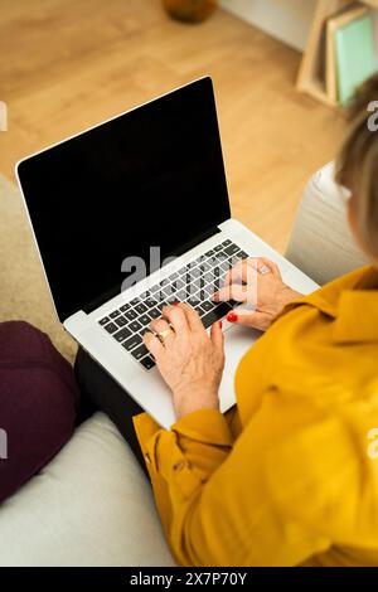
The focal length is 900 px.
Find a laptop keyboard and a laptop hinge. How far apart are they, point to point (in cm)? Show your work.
Laptop keyboard: pixel (174, 291), depth ≈ 118.3 cm
Laptop hinge: pixel (173, 255), depth ≈ 121.7 cm
Gap in the image plane ≈ 5.0 cm
Depth gap = 121.7 - 118.3 = 3.4 cm
Total distance = √(gap in the image plane² + depth gap²) = √(5.0² + 3.4²) = 6.0 cm
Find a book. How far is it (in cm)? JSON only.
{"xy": [330, 47], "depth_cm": 206.4}
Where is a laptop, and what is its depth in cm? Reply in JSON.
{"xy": [143, 236], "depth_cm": 116.8}
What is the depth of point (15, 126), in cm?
189.9
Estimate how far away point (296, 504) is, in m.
0.851
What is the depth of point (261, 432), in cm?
89.1
